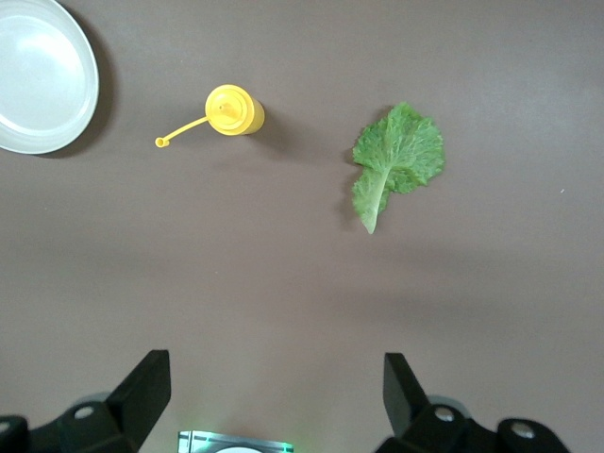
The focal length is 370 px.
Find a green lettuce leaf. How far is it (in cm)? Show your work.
Pixel: (399, 151)
Edge pixels: (353, 194), (433, 124)
Span in pixels = √((433 - 353)² + (194 - 124)²) = 106 px
Real span ≈ 14.2 cm
Distance = focal length · real span / span in pixels = 370 · 14.2 / 106 = 49.6 cm
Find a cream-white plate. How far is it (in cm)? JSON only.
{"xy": [49, 73], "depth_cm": 46.8}
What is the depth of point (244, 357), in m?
0.585
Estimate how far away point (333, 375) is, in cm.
59.5
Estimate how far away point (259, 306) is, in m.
0.562
